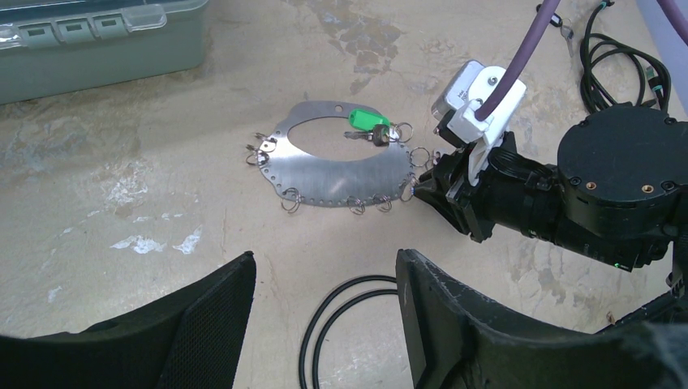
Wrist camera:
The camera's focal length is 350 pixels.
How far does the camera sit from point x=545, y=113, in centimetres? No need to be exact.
48 cm
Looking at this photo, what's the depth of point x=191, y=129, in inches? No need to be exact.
13 in
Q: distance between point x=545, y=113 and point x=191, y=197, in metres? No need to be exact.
0.46 m
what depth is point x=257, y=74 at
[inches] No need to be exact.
15 in
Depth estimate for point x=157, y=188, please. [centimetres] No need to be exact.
32 cm
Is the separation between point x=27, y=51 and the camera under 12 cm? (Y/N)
N
